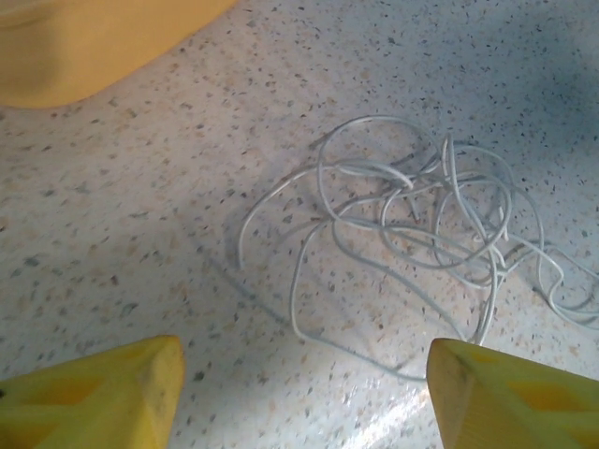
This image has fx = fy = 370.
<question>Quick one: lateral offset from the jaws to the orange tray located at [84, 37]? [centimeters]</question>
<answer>7 cm to the left.</answer>
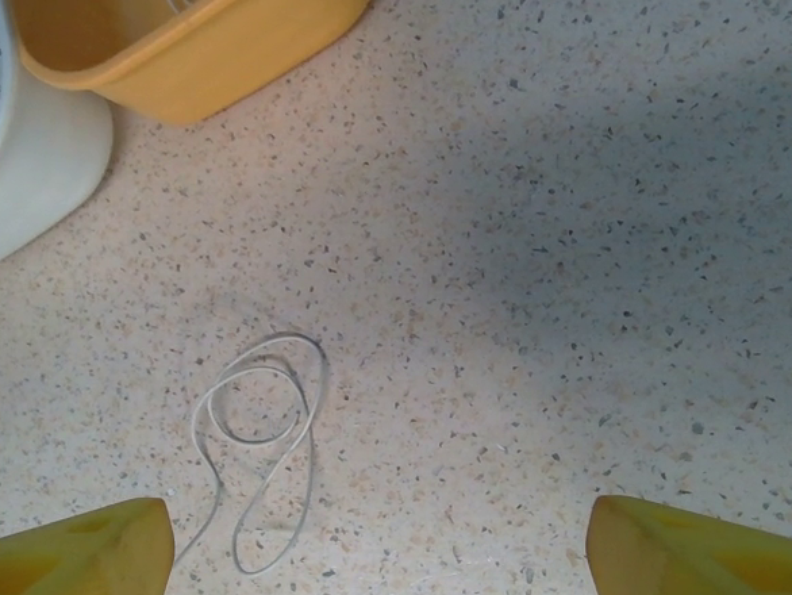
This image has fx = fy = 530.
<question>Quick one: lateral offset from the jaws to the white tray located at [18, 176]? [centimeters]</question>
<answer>16 cm to the left.</answer>
